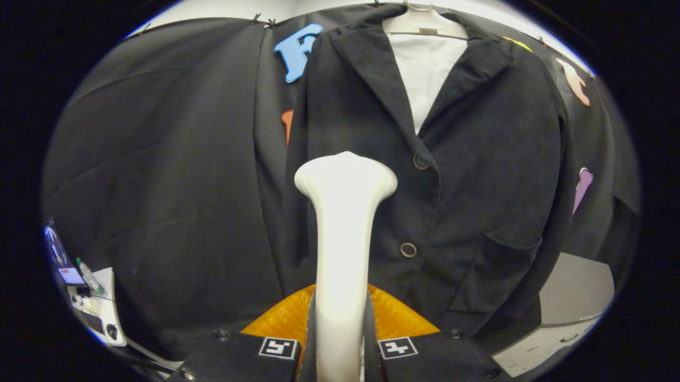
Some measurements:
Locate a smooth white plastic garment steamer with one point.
(x=344, y=240)

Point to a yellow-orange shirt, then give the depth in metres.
There isn't a yellow-orange shirt in this view.

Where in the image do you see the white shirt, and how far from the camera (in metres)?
(x=426, y=77), 0.210 m

